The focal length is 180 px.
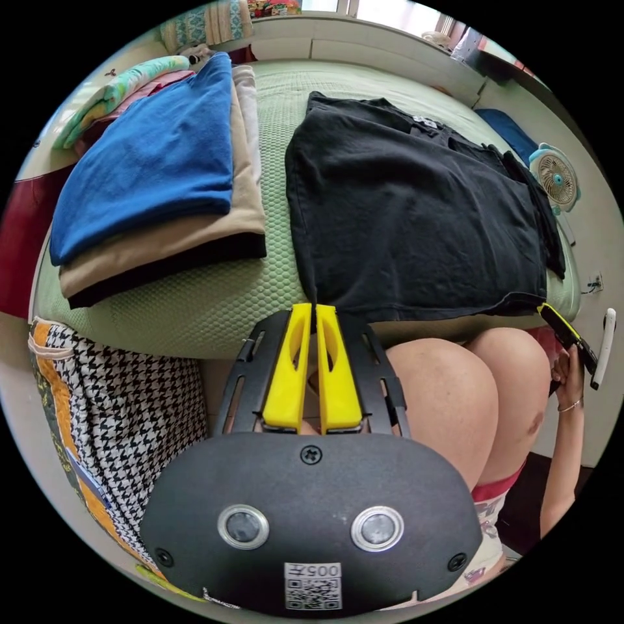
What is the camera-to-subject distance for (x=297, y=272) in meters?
0.192

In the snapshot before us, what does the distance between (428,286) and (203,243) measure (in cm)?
24.3

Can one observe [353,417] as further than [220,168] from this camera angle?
No

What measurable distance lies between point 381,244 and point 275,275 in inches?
4.91

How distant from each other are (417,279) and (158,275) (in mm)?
284

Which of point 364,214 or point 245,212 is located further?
point 364,214

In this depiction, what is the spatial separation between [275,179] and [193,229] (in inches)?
5.08

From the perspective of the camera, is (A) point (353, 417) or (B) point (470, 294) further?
(B) point (470, 294)

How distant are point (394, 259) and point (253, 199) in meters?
0.164

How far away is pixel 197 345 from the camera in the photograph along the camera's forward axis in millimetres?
200

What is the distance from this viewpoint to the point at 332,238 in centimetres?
19.1

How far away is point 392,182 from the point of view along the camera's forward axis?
0.196 metres

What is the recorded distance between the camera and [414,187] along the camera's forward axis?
196mm

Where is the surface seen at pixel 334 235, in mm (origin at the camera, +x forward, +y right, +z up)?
(191, 21, 90)

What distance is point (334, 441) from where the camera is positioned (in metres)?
0.050

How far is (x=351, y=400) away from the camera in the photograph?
0.070 m

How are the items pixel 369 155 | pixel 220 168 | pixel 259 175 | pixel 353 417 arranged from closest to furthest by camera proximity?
pixel 353 417 < pixel 220 168 < pixel 259 175 < pixel 369 155

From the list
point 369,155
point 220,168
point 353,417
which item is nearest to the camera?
point 353,417

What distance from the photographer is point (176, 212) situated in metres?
0.115

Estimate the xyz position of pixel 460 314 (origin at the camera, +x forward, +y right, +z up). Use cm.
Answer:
(19.3, 18.8, 0.2)

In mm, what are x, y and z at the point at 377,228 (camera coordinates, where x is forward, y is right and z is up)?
(192, 72, 102)

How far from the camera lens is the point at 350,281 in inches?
7.45

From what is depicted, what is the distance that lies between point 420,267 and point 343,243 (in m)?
0.096
